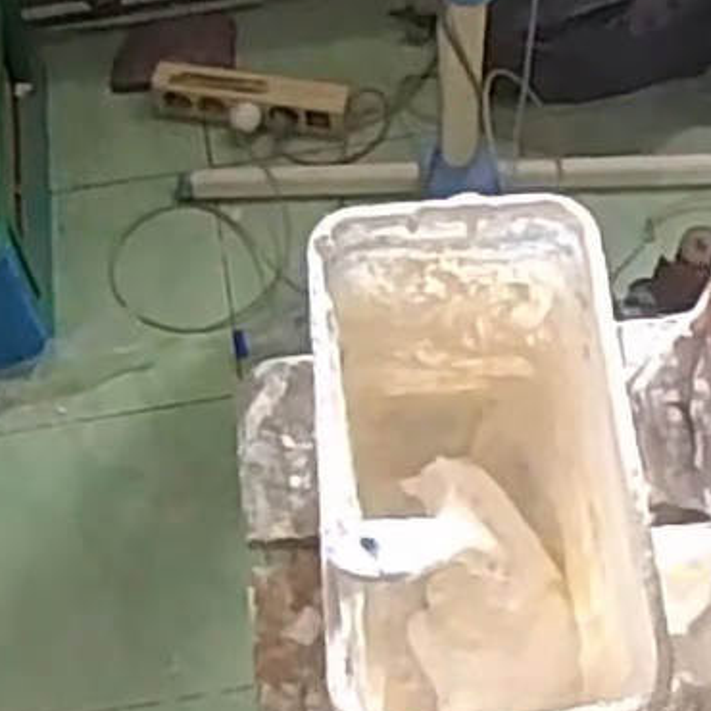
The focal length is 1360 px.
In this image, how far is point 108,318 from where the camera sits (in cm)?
143.5

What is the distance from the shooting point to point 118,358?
1433 millimetres

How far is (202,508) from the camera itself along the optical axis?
54.00 inches

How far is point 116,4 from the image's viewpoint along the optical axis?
1601 millimetres

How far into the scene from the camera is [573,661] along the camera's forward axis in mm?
571

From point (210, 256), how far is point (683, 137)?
0.568 metres

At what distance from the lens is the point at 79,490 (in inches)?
54.19

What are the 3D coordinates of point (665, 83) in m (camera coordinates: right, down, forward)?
(0.361, -0.317, 1.573)

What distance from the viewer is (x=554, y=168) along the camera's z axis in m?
1.523

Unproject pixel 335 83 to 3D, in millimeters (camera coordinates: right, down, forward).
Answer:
(-24, -326, 1608)

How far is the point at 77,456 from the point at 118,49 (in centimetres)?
51.5

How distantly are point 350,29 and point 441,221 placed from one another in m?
1.156

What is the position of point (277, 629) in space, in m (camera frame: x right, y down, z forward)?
(-0.034, 0.117, 0.599)

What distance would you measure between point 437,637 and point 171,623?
767mm

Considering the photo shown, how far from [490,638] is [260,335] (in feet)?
2.850

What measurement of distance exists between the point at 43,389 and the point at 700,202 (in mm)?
759

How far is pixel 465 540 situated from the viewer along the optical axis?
541 mm

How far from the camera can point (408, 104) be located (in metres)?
1.549
